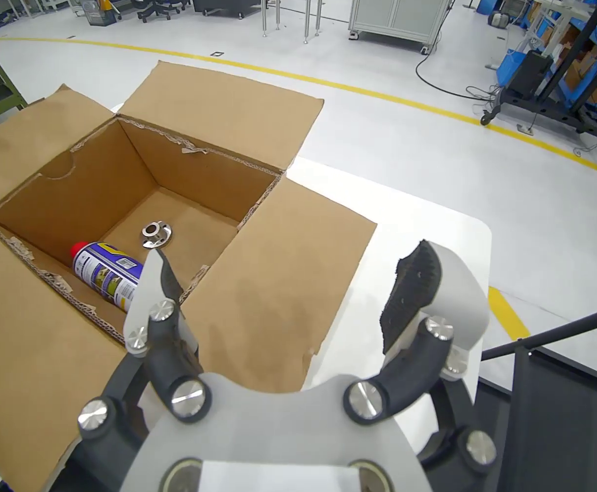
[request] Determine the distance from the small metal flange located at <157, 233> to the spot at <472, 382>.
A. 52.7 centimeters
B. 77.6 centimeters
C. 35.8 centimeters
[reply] A
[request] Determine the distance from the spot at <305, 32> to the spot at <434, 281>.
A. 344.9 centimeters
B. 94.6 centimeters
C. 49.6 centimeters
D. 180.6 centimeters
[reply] A
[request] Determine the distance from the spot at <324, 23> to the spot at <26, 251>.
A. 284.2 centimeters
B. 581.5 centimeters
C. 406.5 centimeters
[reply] C
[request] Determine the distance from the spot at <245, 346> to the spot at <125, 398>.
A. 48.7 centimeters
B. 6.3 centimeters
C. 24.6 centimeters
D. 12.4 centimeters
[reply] D
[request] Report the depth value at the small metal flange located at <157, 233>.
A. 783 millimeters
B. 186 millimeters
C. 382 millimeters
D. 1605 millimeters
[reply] C
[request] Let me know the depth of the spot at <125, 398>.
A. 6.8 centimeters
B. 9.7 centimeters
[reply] A
